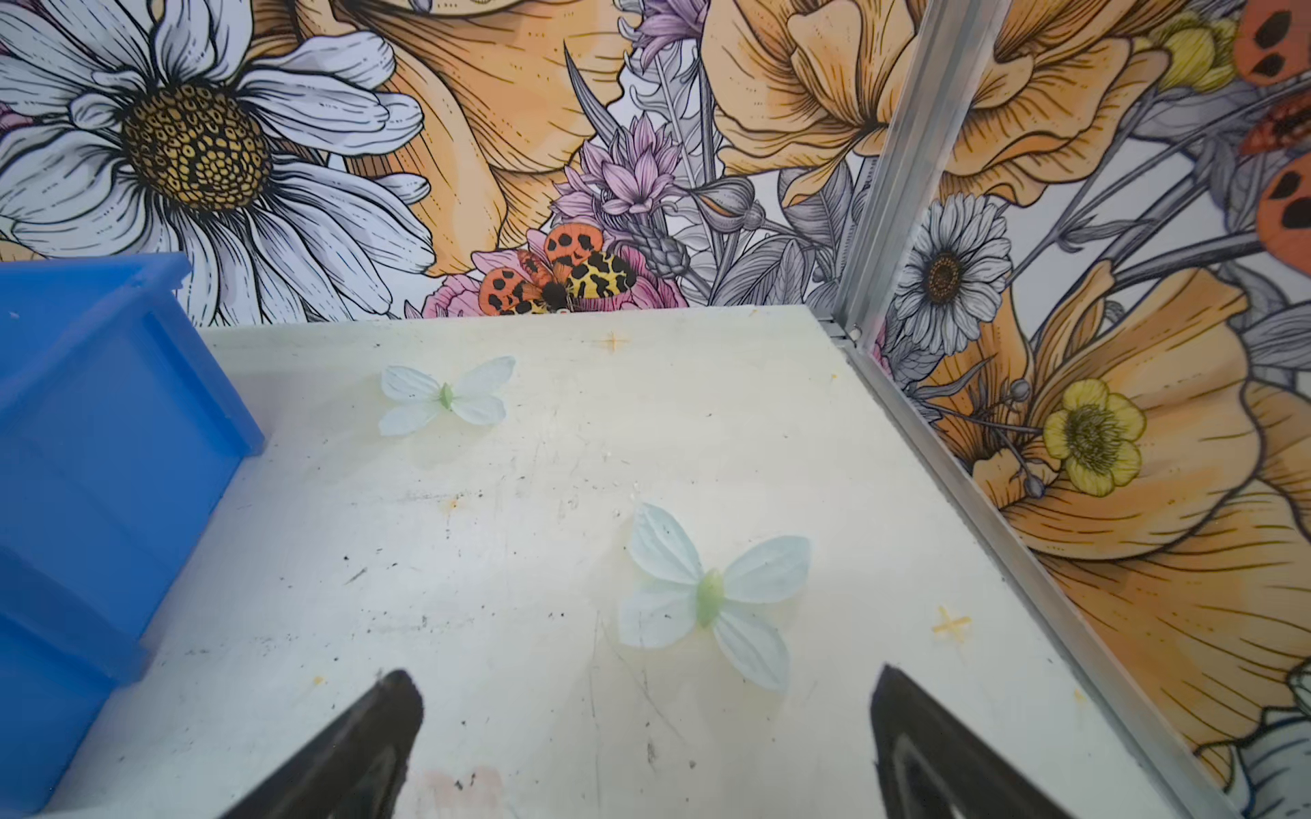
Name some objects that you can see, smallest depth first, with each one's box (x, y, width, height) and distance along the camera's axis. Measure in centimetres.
pale green butterfly: [619, 504, 192, 187]; 24.7 cm
pale green butterfly: [378, 356, 138, 80]; 35.4 cm

